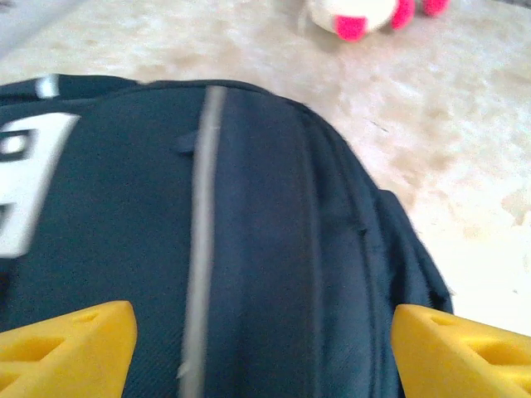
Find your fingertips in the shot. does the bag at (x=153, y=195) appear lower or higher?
In the shot, the bag at (x=153, y=195) appears higher than the fingertips.

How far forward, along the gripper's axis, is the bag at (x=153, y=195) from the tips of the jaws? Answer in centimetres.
The gripper's remaining advance to be level with the bag at (x=153, y=195) is 11 centimetres.

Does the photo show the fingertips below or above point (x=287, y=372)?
The fingertips appear above point (x=287, y=372) in the photo.

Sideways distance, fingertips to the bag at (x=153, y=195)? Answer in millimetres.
Laterally, the bag at (x=153, y=195) lies away from the gripper tips by 64 millimetres to the left.

